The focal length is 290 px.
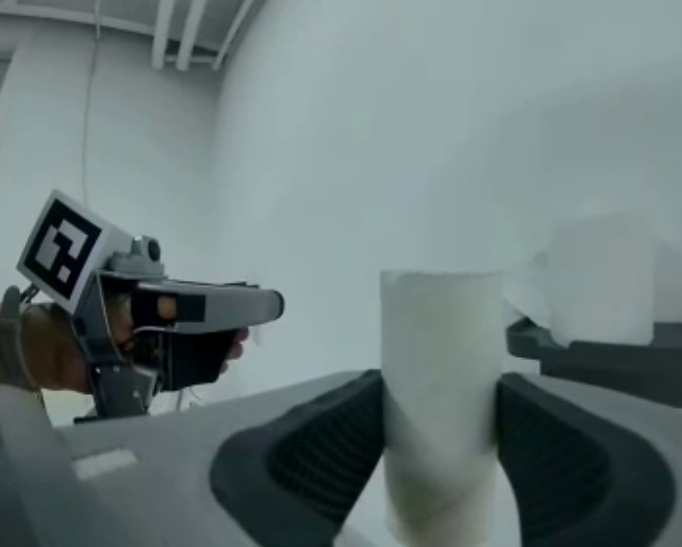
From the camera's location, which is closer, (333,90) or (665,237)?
(665,237)

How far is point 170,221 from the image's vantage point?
6.610ft

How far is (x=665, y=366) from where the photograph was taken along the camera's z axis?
0.113 m

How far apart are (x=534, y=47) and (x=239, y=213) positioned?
50.90 inches

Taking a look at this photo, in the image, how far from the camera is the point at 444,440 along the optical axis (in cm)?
10.1

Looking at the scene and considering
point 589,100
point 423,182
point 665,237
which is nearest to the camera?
point 665,237

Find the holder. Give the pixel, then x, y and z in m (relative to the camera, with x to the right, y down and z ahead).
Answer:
[622,358], at (0.181, 0.066, 0.139)

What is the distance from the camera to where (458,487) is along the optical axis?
0.340 feet

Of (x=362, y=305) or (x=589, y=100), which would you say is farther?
(x=362, y=305)

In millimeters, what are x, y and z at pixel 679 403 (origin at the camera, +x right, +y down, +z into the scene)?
(257, 123, 133)

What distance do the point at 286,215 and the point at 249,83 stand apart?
3.185 feet

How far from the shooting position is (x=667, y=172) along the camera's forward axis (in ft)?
0.497

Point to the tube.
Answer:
(438, 399)

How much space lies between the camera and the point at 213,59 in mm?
1912

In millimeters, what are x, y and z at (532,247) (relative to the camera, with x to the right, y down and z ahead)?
(212, -25, 282)

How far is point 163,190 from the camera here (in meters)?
1.992

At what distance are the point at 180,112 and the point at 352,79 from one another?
2065mm

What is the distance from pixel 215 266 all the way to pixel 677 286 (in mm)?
2011

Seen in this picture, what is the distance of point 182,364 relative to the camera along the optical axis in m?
0.243
